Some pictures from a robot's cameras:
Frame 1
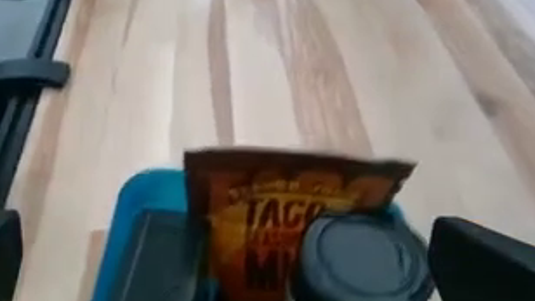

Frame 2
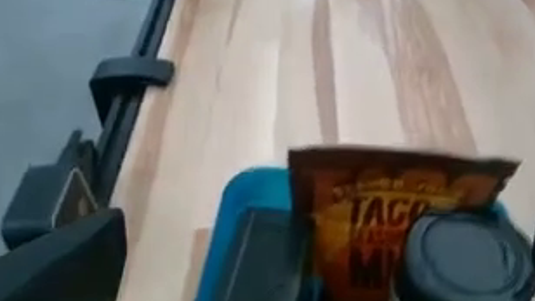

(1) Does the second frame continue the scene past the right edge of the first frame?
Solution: no
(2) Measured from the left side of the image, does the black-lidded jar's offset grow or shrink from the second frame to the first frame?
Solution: shrink
